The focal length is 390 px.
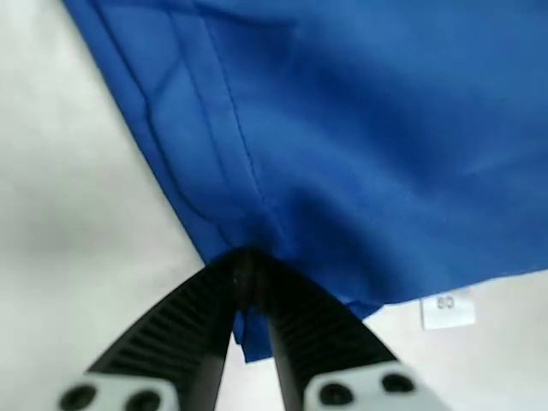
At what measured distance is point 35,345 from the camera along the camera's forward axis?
138mm

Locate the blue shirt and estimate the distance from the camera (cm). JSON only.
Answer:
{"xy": [360, 154], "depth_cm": 12.2}

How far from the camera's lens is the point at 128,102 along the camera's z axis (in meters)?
0.104

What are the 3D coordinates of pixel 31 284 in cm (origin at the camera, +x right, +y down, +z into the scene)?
(-7.9, 2.6, 12.6)

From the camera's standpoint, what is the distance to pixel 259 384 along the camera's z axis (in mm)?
149

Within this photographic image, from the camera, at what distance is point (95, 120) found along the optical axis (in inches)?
4.07

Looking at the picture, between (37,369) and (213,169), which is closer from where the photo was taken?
(213,169)

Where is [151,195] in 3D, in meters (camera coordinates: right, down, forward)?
(-0.036, -0.003, 0.115)

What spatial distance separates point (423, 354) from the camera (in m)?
0.144

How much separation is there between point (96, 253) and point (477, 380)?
0.147m

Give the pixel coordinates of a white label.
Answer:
[445,309]

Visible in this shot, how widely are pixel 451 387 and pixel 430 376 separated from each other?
12 millimetres

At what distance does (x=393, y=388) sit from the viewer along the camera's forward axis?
0.077m

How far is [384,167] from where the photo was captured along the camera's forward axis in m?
0.125

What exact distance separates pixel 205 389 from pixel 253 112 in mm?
74

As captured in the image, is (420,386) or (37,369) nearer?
(420,386)

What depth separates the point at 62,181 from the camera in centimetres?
11.0

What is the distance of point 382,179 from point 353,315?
4.8 cm
